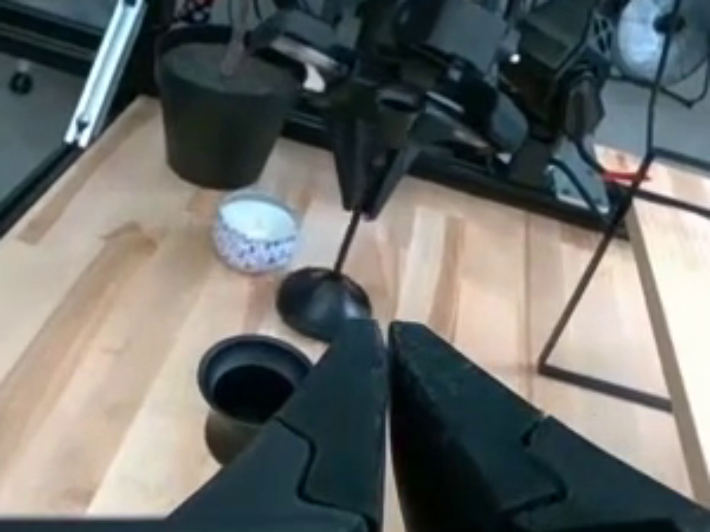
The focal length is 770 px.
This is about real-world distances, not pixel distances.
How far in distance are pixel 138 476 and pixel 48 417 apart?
61mm

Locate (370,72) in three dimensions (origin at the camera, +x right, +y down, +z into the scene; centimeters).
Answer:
(0.9, -11.5, 45.5)

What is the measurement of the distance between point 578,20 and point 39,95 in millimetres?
1958

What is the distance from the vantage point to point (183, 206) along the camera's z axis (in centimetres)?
59.0

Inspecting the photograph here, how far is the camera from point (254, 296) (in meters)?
0.534

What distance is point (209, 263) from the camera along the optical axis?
21.52 inches

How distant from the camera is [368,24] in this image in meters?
0.450

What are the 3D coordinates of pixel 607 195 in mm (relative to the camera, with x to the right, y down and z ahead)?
(233, -67, 725)

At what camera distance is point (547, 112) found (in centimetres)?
66.8

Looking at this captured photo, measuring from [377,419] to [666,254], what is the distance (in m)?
0.389

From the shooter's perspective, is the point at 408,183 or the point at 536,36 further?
the point at 408,183

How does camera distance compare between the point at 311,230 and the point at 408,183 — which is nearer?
the point at 311,230

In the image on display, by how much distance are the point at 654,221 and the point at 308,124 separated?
345mm

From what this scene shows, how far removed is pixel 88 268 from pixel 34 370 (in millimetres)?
95

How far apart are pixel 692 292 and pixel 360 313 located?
217 mm

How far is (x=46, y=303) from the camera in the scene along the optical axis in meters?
0.480

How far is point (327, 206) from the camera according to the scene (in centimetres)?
63.9

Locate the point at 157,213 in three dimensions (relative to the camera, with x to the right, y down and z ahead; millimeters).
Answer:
(-148, -39, 574)

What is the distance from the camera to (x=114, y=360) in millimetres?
459

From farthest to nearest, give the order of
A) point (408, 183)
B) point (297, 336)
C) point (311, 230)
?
1. point (408, 183)
2. point (311, 230)
3. point (297, 336)

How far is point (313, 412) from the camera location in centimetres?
7.7

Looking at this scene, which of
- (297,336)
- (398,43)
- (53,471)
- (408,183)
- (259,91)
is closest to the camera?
(53,471)

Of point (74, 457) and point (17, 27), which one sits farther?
point (17, 27)
